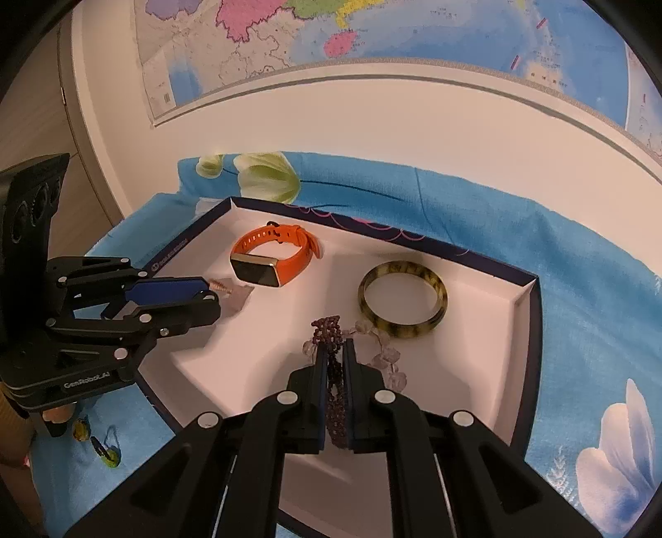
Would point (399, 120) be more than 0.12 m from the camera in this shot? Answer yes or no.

Yes.

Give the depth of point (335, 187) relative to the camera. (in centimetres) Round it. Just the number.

26

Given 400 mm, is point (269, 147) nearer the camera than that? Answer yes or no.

Yes.

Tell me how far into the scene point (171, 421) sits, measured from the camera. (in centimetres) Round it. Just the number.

10

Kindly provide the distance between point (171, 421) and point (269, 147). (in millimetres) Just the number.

326

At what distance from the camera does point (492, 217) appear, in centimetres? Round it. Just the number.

19

